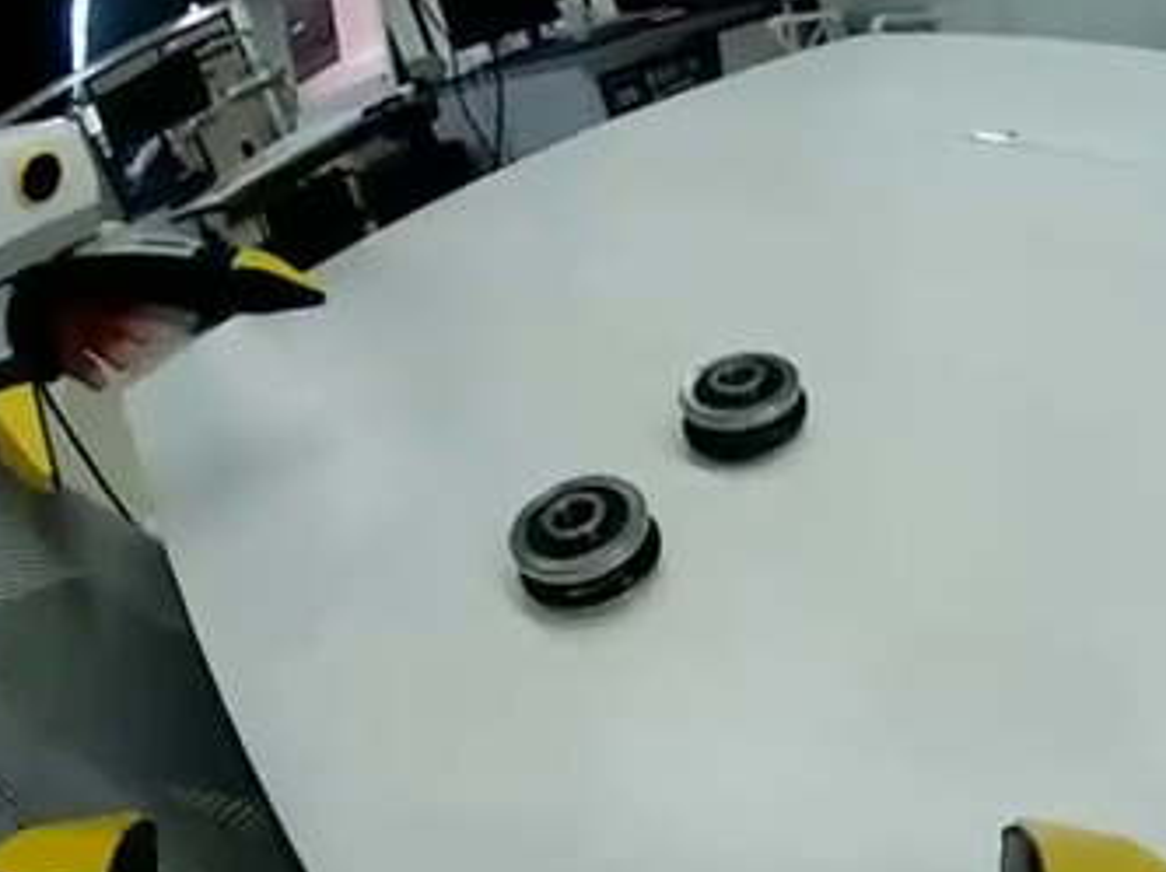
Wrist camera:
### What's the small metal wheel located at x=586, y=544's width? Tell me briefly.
The small metal wheel located at x=586, y=544: about 4.0 cm.

